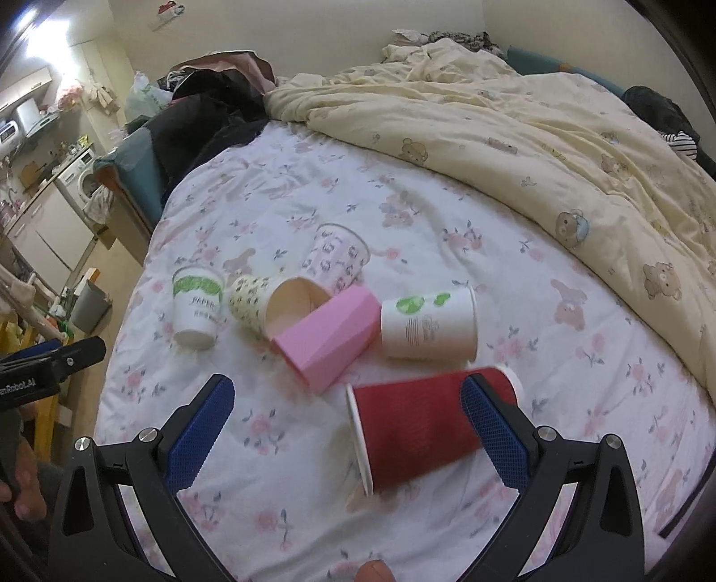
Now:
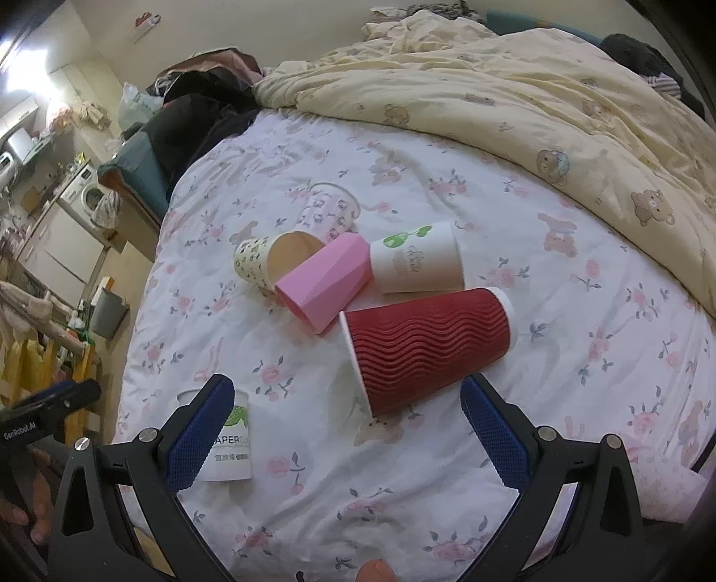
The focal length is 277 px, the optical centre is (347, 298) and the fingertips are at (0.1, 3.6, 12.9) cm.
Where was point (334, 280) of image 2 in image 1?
[340, 343]
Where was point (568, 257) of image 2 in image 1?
[577, 330]
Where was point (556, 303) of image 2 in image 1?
[560, 378]
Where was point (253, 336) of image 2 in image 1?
[242, 382]
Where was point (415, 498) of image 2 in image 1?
[407, 562]
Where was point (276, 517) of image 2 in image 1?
[263, 570]
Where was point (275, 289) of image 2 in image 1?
[273, 341]
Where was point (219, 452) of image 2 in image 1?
[203, 501]
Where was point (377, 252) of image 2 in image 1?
[389, 316]
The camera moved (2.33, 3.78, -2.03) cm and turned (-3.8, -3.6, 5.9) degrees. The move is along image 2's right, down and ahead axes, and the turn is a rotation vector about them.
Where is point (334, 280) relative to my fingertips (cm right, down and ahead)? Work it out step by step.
In image 1: (340, 343)
Lens distortion: small
With the camera's turn undone = (340, 343) rotated by (3.8, 3.6, -5.9) degrees = (361, 324)
Disparity in y = 324 - 280 = 44 px
Pixels from centre = 324 - 298 = 26 px
Depth = (focal length · move down - pixels from centre · move ahead) / disparity = (277 · 3.78 - 26 · (-2.03)) / 44 = (1047.06 - (-52.78)) / 44 = 1099.84 / 44 = 25.0 cm
Right of the camera = (x - centre x) · depth / focal length = (334 - 347) · 25.0 / 277 = -1.2 cm
Down from the camera = (y - centre y) · depth / focal length = (280 - 298) · 25.0 / 277 = -1.6 cm
From the fingertips = (right, down, depth) - fingertips = (-1.2, -1.6, 25.0) - (0.1, 3.6, 12.9) = (-1.3, -5.2, 12.1) cm
Between the fingers? no
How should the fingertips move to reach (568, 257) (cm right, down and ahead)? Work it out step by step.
In image 1: (577, 330)
Lens distortion: too large to triangulate
Estimated depth ≈ 22.4 cm
Right of the camera ≈ 24.0 cm
Down from the camera ≈ -4.5 cm
From the fingertips = (right, down, depth) - fingertips = (24.0, -4.5, 22.4) - (0.1, 3.6, 12.9) = (23.9, -8.1, 9.5) cm
Between the fingers? no
